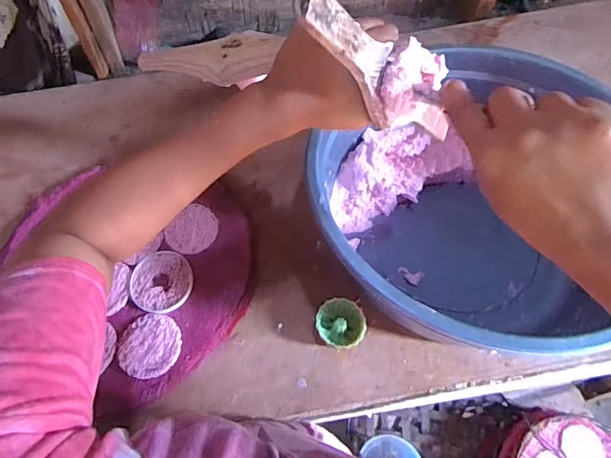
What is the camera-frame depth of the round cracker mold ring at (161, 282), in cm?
62.2
